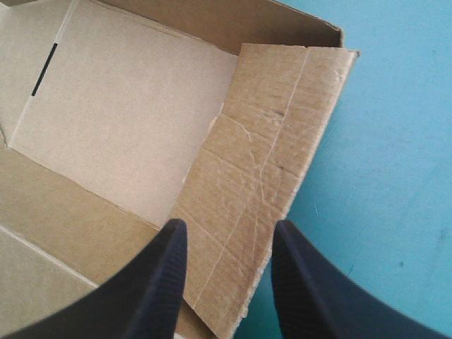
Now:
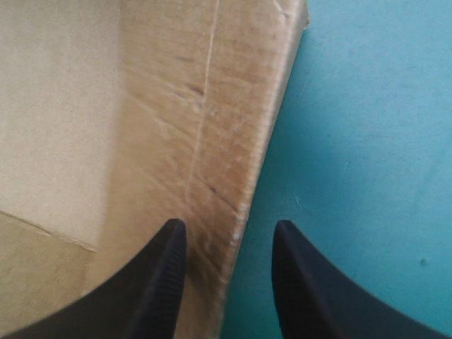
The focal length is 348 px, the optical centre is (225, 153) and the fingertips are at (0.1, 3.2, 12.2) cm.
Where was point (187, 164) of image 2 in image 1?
[264, 155]
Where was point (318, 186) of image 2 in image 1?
[332, 201]
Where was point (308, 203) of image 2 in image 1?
[324, 212]
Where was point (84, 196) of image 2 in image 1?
[157, 188]
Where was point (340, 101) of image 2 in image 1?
[354, 144]
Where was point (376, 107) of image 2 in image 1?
[379, 151]
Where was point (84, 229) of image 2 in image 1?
[151, 213]
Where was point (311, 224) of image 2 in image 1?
[323, 227]
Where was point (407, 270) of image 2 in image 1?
[389, 269]
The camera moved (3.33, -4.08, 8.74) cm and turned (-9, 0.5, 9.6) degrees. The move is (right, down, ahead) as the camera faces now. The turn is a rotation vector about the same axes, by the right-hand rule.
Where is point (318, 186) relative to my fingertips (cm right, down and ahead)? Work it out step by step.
In image 1: (332, 201)
Lens distortion: small
Corrected for the turn = (332, 201) rotated by (9, -0.5, -9.6) degrees = (330, 128)
Parallax in y = 128 − 186 = -58 px
Pixels from centre = 128 − 153 = -25 px
Depth = (focal length × move down − pixels from centre × move ahead) ÷ parallax = (348 × (-4.08) − (-25) × 8.74) ÷ (-58) = (-1419.84 − (-218.5)) ÷ (-58) = -1201.34 ÷ (-58) = 20.7 cm
Right of the camera = (x − centre x) × depth ÷ focal length = (318 − 225) × 20.7 ÷ 348 = 5.5 cm
Down from the camera = (y − centre y) × depth ÷ focal length = (186 − 153) × 20.7 ÷ 348 = 2.0 cm
Offset = (right, down, depth) − fingertips = (5.5, 2.0, 20.7) − (0.1, 3.2, 12.2) = (5.4, -1.2, 8.5) cm
Between the fingers? no
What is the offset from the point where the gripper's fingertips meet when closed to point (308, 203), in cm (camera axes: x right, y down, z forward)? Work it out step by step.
In image 1: (324, 212)
Lens distortion: small
Corrected for the turn = (324, 212) rotated by (9, -0.5, -9.6) degrees = (324, 140)
Parallax in y = 140 − 203 = -63 px
Pixels from centre = 140 − 153 = -13 px
Depth = (focal length × move down − pixels from centre × move ahead) ÷ parallax = (348 × (-4.08) − (-13) × 8.74) ÷ (-63) = (-1419.84 − (-113.62)) ÷ (-63) = -1306.22 ÷ (-63) = 20.7 cm
Right of the camera = (x − centre x) × depth ÷ focal length = (308 − 225) × 20.7 ÷ 348 = 4.9 cm
Down from the camera = (y − centre y) × depth ÷ focal length = (203 − 153) × 20.7 ÷ 348 = 3.0 cm
Offset = (right, down, depth) − fingertips = (4.9, 3.0, 20.7) − (0.1, 3.2, 12.2) = (4.8, -0.2, 8.5) cm
Between the fingers? no
